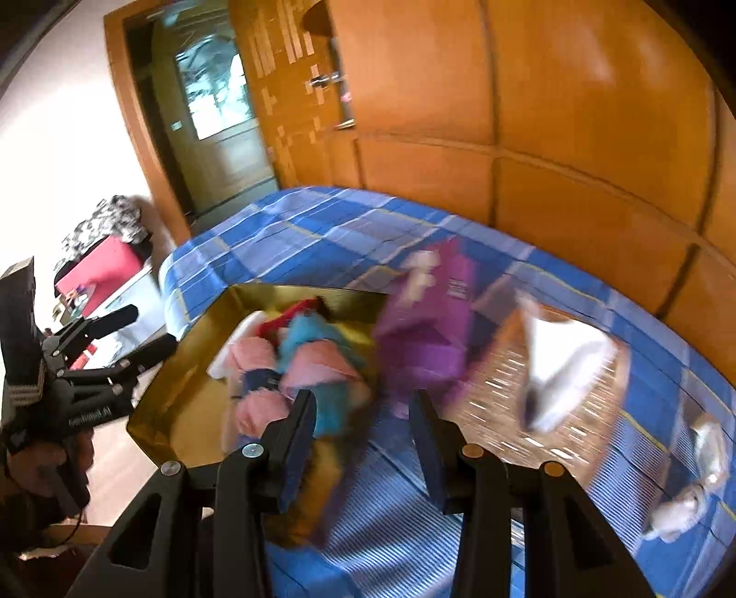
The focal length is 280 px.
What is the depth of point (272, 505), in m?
0.063
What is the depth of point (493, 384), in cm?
17.1
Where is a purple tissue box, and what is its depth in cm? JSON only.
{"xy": [420, 337], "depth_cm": 18.2}
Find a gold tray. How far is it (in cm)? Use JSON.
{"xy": [177, 418], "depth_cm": 31.3}
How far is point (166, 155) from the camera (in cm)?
228.9
